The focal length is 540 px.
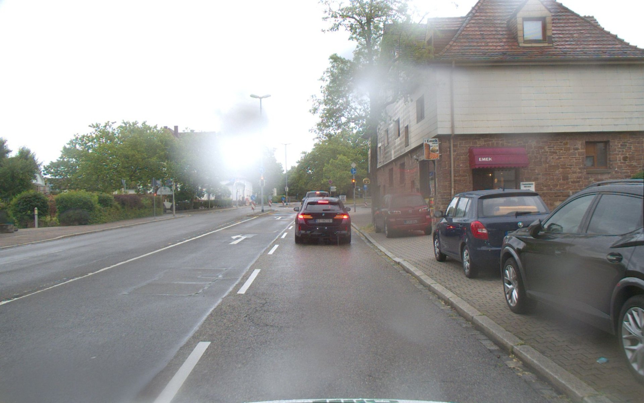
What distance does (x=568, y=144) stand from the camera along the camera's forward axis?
23859 mm

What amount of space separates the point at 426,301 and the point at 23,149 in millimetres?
60722

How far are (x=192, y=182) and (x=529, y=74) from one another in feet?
184

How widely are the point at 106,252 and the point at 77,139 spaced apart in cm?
6230

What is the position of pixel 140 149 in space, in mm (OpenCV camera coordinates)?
(-24605, -6101, 71297)

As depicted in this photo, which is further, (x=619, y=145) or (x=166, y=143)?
(x=166, y=143)

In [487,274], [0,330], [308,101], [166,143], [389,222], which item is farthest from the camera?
[166,143]

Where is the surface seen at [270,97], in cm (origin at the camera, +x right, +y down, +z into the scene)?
(-528, -895, 5041)

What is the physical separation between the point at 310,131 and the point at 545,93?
10.8m

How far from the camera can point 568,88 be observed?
23.7 meters

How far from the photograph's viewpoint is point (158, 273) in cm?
1079

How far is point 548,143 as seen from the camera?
2384cm

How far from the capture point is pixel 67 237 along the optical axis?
24990mm

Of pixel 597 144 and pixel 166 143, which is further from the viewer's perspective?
pixel 166 143

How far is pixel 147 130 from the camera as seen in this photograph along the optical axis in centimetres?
7453

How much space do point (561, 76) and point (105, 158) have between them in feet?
194

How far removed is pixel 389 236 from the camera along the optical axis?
19272 millimetres

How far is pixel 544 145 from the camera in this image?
2384 centimetres

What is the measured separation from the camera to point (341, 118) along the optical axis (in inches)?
1047

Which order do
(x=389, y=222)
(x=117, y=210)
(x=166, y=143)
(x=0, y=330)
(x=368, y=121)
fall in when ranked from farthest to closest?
(x=166, y=143) → (x=117, y=210) → (x=368, y=121) → (x=389, y=222) → (x=0, y=330)

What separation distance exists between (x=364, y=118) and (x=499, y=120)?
5.98 m

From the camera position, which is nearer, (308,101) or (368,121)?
(368,121)

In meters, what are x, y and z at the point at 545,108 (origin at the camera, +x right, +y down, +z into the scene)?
(9.49, -3.71, 23.58)
